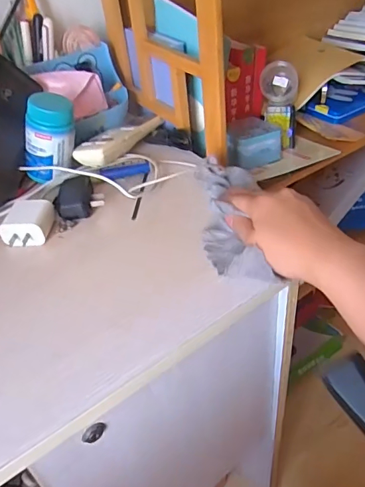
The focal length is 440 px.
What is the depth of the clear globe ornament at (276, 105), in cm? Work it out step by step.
Edge pixels: (283, 60), (283, 149)
Actual span ≈ 13.7 cm
Apparent span = 149 - 60 = 89 px
Distance from the camera = focal length * actual span / apparent span = 440 * 13.7 / 89 = 67.7 cm
